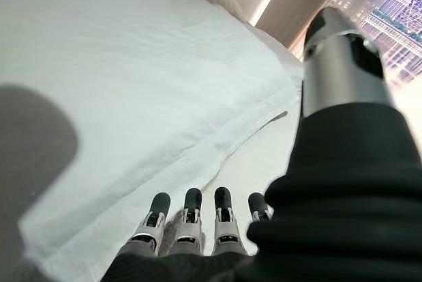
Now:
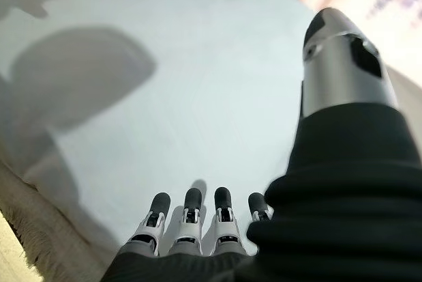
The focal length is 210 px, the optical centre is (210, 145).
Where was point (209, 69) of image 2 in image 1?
[105, 82]
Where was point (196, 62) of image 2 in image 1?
[96, 73]
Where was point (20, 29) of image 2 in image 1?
out of view
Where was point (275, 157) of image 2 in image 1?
[136, 168]
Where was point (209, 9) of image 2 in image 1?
[143, 36]
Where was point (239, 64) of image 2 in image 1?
[140, 83]
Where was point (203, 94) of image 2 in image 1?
[86, 100]
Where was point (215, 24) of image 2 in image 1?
[139, 48]
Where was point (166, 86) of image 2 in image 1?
[53, 87]
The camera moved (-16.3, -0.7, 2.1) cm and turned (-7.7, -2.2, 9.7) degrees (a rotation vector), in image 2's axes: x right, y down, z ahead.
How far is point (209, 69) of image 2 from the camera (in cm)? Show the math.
In image 1: (105, 82)
Lens distortion: small
Without the rotation = (105, 82) rotated by (7.7, 2.2, -9.7) degrees = (99, 70)
Parallax in x = 99 - 209 = -110 px
Pixels from centre = 99 - 210 = -111 px
Depth = (focal length × move right - pixels from centre × move ahead) / parallax = (210 × (-16.3) - (-111) × 2.1) / (-110) = (-3423 - (-233.1)) / (-110) = -3189.9 / (-110) = 29.0 cm
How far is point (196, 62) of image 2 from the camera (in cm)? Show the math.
In image 1: (96, 73)
Lens distortion: small
Without the rotation = (96, 73) rotated by (7.7, 2.2, -9.7) degrees = (88, 63)
Parallax in x = 88 - 196 = -108 px
Pixels from centre = 88 - 210 = -122 px
Depth = (focal length × move right - pixels from centre × move ahead) / parallax = (210 × (-16.3) - (-122) × 2.1) / (-108) = (-3423 - (-256.2)) / (-108) = -3166.8 / (-108) = 29.3 cm
